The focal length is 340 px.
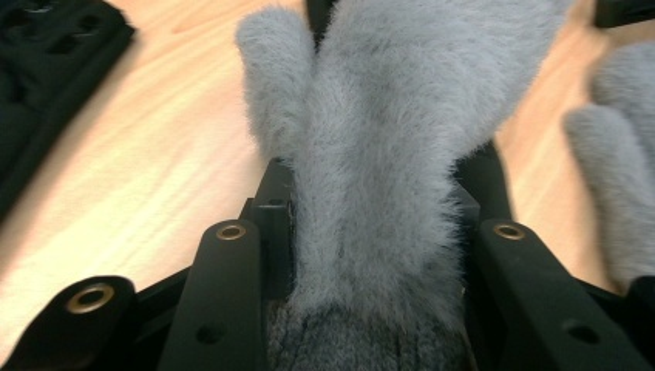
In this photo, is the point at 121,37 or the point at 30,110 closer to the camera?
the point at 30,110

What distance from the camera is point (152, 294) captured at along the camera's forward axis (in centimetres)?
6.6

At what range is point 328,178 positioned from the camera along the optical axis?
0.303 ft

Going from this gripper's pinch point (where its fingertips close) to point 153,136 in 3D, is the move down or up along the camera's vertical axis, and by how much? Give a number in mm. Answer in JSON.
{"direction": "up", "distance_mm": 28}

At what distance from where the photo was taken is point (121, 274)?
151 mm

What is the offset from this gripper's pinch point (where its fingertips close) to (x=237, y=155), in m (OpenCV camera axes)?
(-0.058, -0.018, 0.067)

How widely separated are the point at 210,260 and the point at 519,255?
62mm

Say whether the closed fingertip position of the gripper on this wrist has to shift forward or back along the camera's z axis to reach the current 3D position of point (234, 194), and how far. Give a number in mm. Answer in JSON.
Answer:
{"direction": "forward", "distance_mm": 59}

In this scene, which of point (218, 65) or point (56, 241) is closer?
point (56, 241)

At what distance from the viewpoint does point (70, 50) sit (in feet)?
0.55

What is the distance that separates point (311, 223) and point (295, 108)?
3.7cm

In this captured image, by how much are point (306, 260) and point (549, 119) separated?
0.688ft

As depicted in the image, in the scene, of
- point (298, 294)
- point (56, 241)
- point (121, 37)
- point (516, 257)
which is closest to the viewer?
point (516, 257)

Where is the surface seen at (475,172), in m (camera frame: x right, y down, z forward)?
(0.077, -0.007, 0.175)

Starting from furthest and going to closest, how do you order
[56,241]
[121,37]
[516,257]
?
[121,37] > [56,241] > [516,257]

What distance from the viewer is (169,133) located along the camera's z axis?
6.97 inches

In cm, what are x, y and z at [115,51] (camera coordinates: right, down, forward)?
(-11.4, -7.2, 17.9)

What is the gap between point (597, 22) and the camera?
0.25m

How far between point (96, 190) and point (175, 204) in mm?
38

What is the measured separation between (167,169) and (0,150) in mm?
66

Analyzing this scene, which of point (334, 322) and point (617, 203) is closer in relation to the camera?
point (334, 322)

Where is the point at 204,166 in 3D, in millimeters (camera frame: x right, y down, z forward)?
(-64, -10, 174)

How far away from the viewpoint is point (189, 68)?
19.3 cm

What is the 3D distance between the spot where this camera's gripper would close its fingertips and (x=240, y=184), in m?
0.08

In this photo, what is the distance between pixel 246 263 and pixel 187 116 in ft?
0.46

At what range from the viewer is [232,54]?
200 mm

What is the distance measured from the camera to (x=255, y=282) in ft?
0.20
